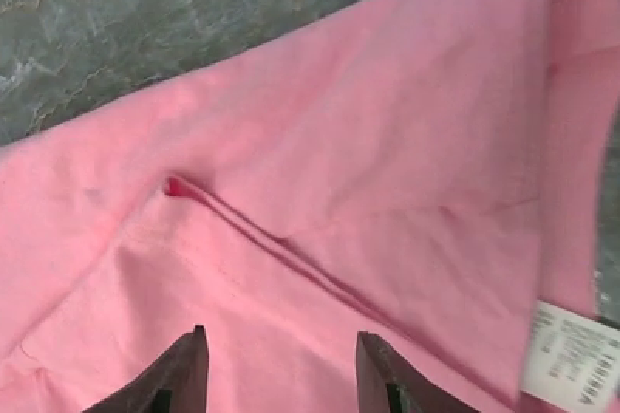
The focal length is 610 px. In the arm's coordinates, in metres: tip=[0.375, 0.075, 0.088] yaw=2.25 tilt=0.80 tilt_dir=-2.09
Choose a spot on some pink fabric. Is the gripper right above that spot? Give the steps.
Pink fabric: at (308, 153)
Spot straight below the gripper: (346, 300)
Offset right in the image ~ -0.011 m
Offset up in the image ~ 0.049 m
Image right, in the arm's axes = (cos(yaw), sin(yaw)) = (cos(2.25), sin(2.25)) = (-0.628, 0.778)
Image up, in the arm's axes = (-sin(yaw), cos(yaw)) = (-0.778, -0.628)
Move = offset right * image right + offset up * image up = -0.011 * (-0.628, 0.778) + 0.049 * (-0.778, -0.628) = (-0.031, -0.039) m
Goal = tip + move = (0.375, 0.075) + (-0.031, -0.039) = (0.344, 0.036) m
Distance to move = sqrt((-0.031)**2 + (-0.039)**2) = 0.050 m
Lined up (within 0.02 m)? 0.050 >= 0.02, so no
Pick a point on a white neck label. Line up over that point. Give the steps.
White neck label: at (579, 361)
Spot straight below the gripper: (346, 300)
Offset right in the image ~ 0.074 m
Offset up in the image ~ -0.016 m
Image right, in the arm's axes = (cos(yaw), sin(yaw)) = (cos(2.25), sin(2.25)) = (-0.628, 0.778)
Image up, in the arm's axes = (-sin(yaw), cos(yaw)) = (-0.778, -0.628)
Move = offset right * image right + offset up * image up = 0.074 * (-0.628, 0.778) + (-0.016) * (-0.778, -0.628) = (-0.034, 0.068) m
Goal = tip + move = (0.375, 0.075) + (-0.034, 0.068) = (0.341, 0.143) m
Distance to move = sqrt((-0.034)**2 + 0.068**2) = 0.076 m
Lined up already (within 0.02 m)? 0.076 >= 0.02, so no
